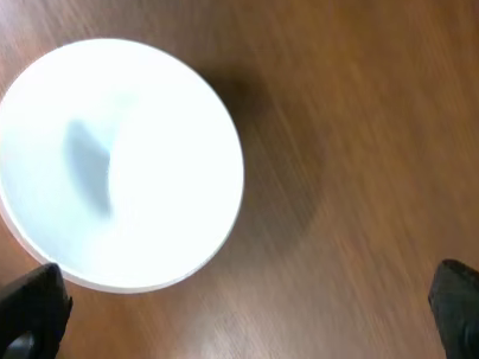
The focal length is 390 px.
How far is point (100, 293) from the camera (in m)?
0.240
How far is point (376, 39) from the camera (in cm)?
20.5
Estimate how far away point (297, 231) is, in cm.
22.6
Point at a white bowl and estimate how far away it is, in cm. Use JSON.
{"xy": [114, 155], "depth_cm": 22.2}
